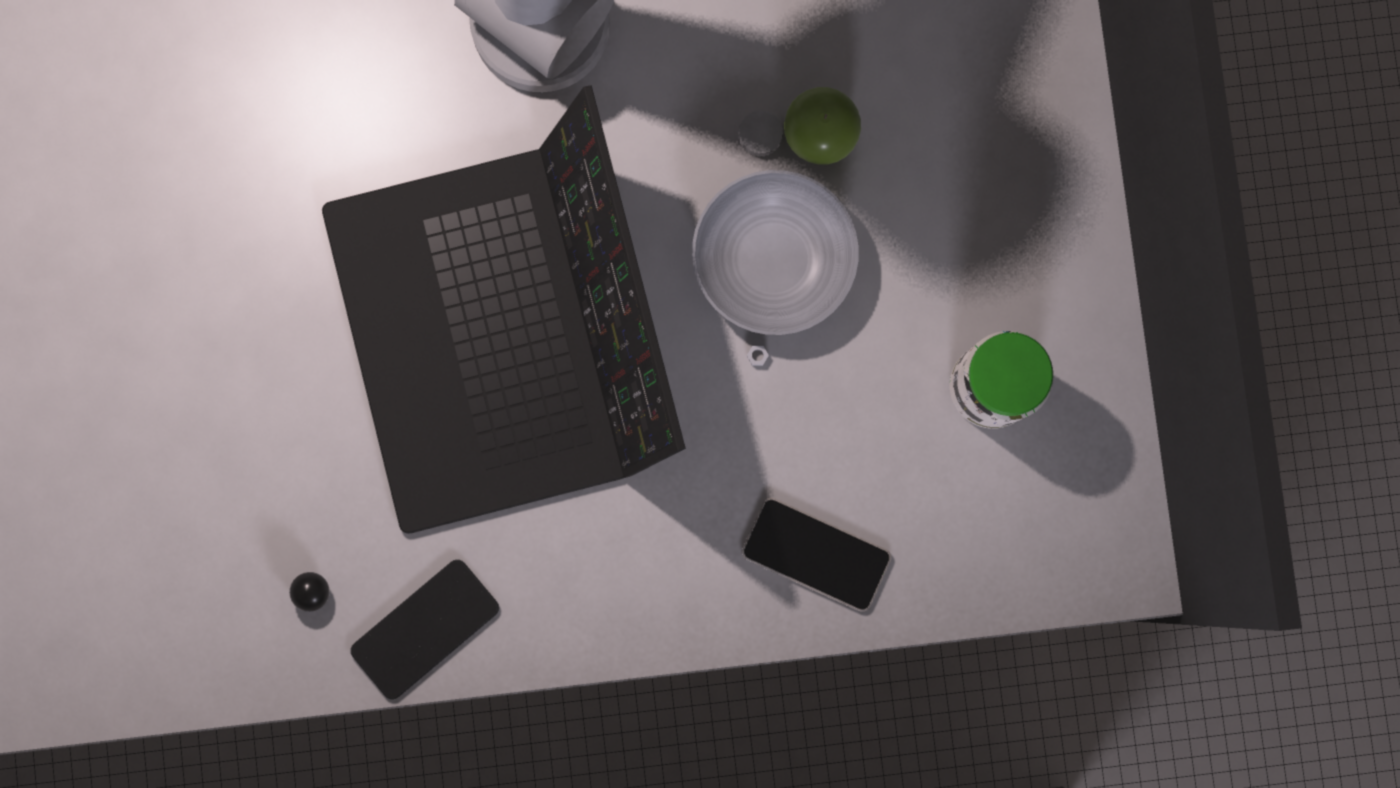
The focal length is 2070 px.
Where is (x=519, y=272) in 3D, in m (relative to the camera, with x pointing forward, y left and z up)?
(2.115, 0.184, 0.124)

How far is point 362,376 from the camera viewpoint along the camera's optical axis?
2.105 meters

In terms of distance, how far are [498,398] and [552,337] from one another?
0.271ft

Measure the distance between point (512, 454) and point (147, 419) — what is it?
374 mm

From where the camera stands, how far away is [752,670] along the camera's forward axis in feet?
9.909

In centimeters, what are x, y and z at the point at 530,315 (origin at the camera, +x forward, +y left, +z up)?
(211.1, 17.2, 8.0)

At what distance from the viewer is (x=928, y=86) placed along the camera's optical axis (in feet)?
7.064

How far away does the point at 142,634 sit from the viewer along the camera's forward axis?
6.848ft

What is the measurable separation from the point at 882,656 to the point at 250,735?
3.029 feet

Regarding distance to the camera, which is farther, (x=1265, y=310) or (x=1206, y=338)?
(x=1265, y=310)

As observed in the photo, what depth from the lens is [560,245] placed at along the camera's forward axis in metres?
2.119

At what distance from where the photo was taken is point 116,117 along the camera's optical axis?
2137 millimetres

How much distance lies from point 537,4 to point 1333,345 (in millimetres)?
1598

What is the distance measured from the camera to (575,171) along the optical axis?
2015 mm

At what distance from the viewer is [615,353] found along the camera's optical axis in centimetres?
202.2

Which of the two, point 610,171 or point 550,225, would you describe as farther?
point 550,225

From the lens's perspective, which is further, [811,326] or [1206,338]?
[811,326]
